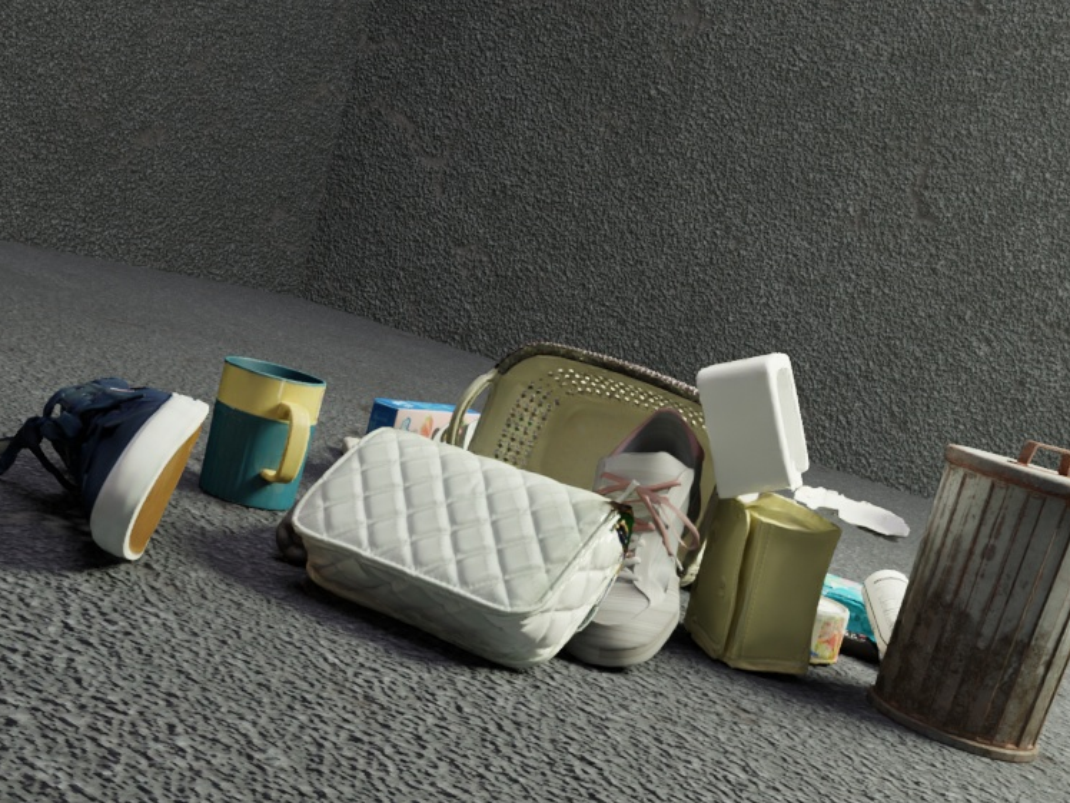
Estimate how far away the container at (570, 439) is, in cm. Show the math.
Opposite edges: (455, 404), (717, 499)
Real size ≈ 24.0 cm
Apparent size = √((717 - 455)² + (499 - 404)²) = 279 px
Focal length ≈ 1310 px
Depth = focal length × real size / apparent size = 1310 × 24.0 / 279 = 112.7 cm
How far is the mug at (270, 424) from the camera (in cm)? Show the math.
Opposite edges: (278, 364), (243, 506)
Real size ≈ 11.5 cm
Apparent size = √((278 - 243)² + (506 - 364)²) = 146 px
Depth = focal length × real size / apparent size = 1310 × 11.5 / 146 = 103.2 cm
